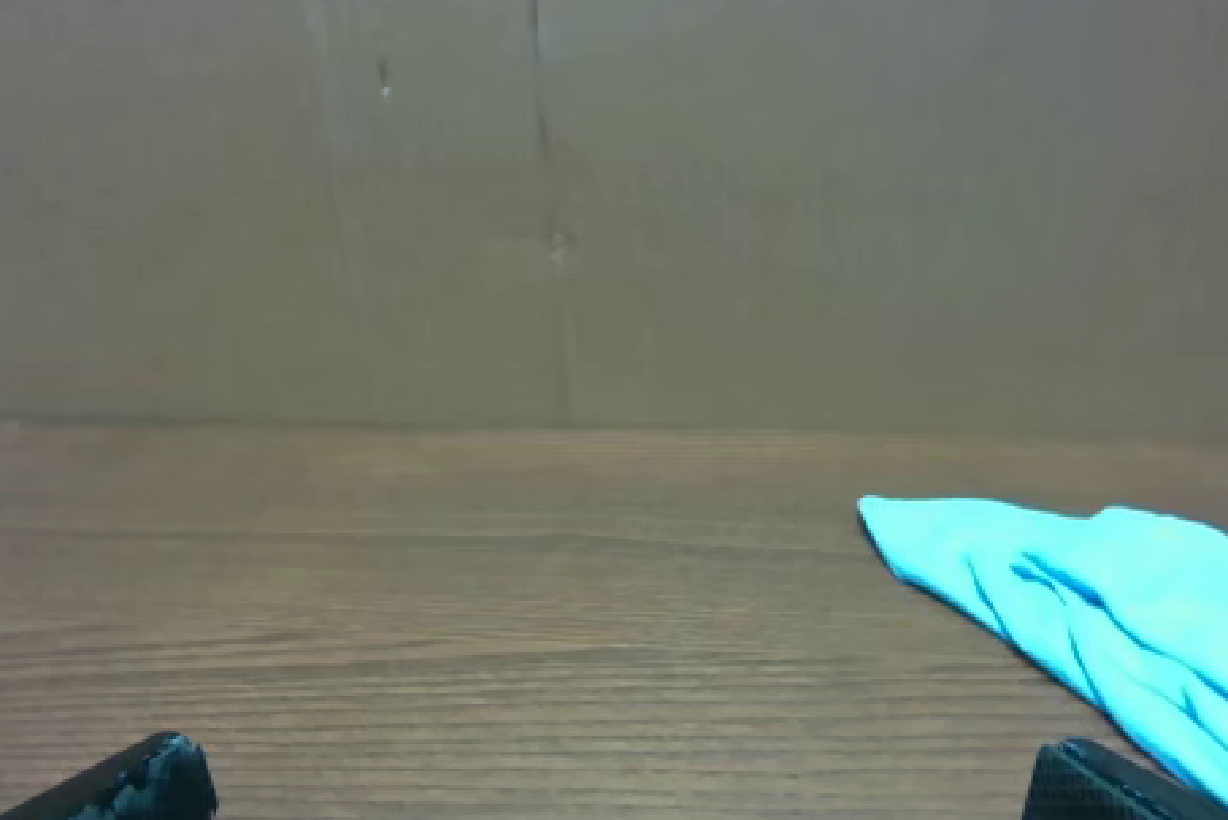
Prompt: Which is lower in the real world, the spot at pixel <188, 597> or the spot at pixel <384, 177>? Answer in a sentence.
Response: Of the spot at pixel <188, 597> and the spot at pixel <384, 177>, the spot at pixel <188, 597> is lower.

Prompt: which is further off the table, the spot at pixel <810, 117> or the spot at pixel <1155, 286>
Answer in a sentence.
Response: Of the spot at pixel <810, 117> and the spot at pixel <1155, 286>, the spot at pixel <810, 117> is higher.

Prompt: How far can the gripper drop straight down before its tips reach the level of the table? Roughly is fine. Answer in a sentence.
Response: The fingertips are 18 cm off the table.

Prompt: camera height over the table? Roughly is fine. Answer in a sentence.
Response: The camera is 26 cm above the table.

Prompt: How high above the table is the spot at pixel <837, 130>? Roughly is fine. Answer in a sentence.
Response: Measured up from the table, the spot at pixel <837, 130> is at 20 cm.

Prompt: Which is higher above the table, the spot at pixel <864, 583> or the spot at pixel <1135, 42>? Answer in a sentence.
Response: The one that's higher is the spot at pixel <1135, 42>.

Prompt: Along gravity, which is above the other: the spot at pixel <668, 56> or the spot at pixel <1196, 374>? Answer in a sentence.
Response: The one that's higher is the spot at pixel <668, 56>.

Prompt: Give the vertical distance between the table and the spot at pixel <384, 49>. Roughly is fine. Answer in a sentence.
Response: The spot at pixel <384, 49> is 26 cm above the table.

